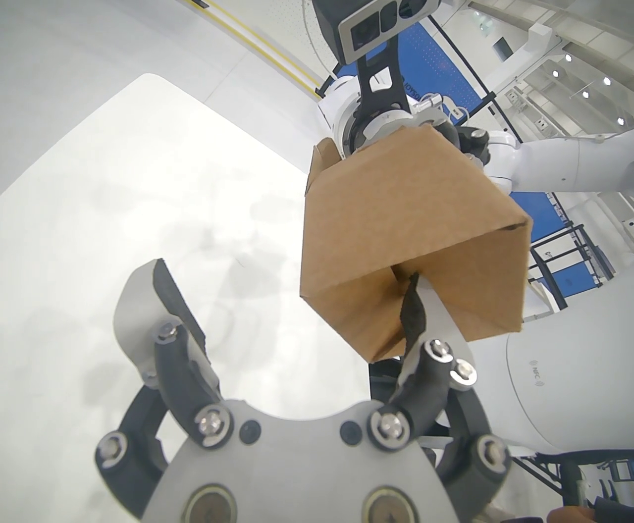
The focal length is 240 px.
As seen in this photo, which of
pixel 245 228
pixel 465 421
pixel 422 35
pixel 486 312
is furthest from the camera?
pixel 422 35

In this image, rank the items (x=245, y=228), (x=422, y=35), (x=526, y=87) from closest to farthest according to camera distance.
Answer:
1. (x=245, y=228)
2. (x=422, y=35)
3. (x=526, y=87)

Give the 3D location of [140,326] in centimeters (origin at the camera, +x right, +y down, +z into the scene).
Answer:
(-5.3, 2.0, 7.6)

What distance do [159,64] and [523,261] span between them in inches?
79.78

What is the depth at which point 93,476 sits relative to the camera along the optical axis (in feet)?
0.624

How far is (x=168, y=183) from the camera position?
0.376 m

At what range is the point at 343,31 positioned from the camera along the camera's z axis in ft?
0.390

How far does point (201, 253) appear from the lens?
35.9cm

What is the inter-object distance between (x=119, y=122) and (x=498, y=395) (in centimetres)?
77.1

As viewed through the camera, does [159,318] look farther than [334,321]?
No

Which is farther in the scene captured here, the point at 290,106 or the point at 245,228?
the point at 290,106

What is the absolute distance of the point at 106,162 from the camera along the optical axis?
1.074ft

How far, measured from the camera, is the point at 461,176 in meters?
0.087

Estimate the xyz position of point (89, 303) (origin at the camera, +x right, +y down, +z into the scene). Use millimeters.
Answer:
(-236, 42, 250)

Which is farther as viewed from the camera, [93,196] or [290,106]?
[290,106]

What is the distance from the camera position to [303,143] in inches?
76.07

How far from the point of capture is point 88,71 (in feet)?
3.467

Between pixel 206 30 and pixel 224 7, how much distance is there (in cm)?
53.5

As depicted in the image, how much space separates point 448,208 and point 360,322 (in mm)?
62

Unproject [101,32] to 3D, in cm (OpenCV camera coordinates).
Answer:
(-117.2, -135.2, 120.2)

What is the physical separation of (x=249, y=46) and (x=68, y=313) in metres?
2.923

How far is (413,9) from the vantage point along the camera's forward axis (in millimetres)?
119
